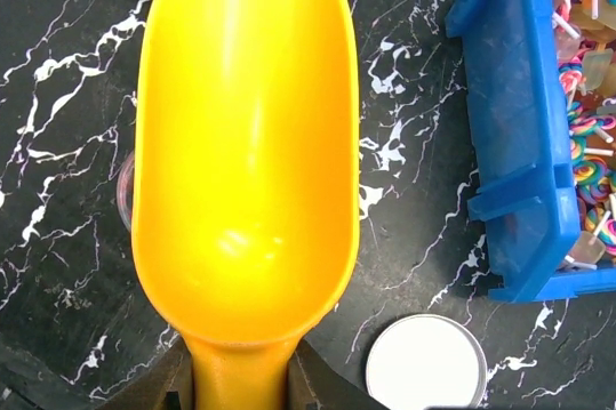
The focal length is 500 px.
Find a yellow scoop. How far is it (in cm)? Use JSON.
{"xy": [244, 194], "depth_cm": 14.6}
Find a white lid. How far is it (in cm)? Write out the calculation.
Location: (425, 366)
Edge pixels: (364, 379), (483, 351)
Apparent size = sqrt((483 - 364)^2 + (379 - 351)^2) = 122 px
Real size ≈ 8.8 cm
Depth = focal length * real size / apparent size = 500 * 8.8 / 122 = 36.1 cm
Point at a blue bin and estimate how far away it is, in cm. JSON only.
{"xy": [512, 171], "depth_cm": 28.4}
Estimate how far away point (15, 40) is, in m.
0.378
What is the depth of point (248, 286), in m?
0.137
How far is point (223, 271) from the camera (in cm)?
14.0
